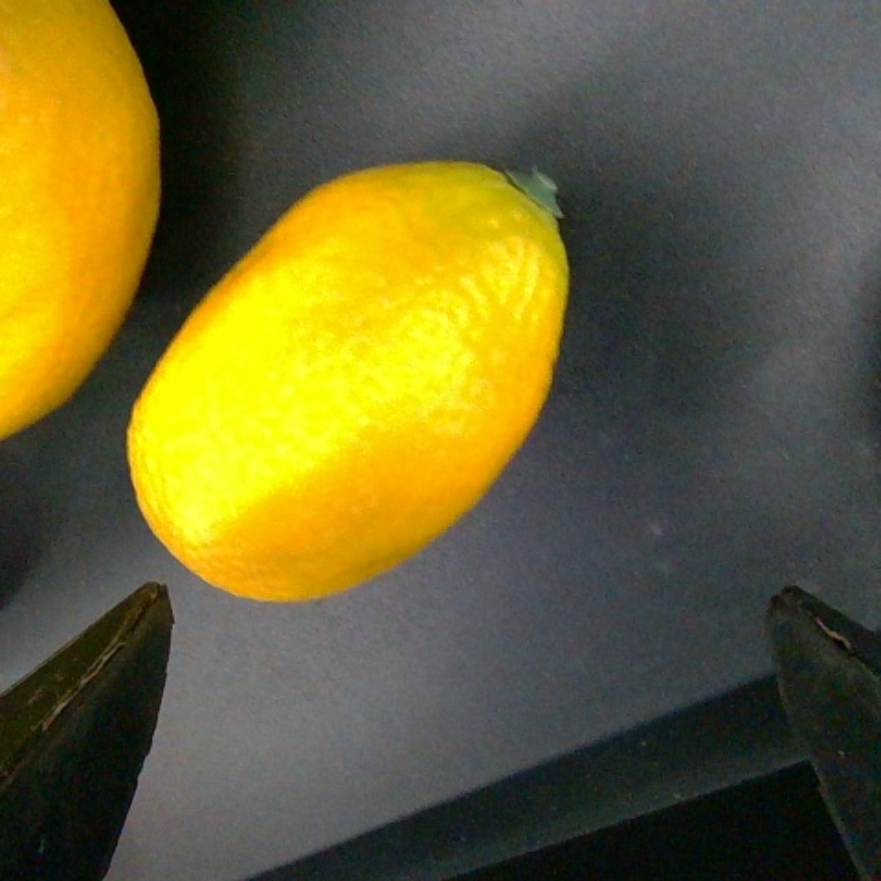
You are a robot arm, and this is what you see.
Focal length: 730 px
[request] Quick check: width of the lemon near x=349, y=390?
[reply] 1.8 in, roughly.
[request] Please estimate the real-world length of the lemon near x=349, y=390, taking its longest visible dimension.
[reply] It measures roughly 2.8 in.
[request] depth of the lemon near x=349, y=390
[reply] It's 3.6 in away.
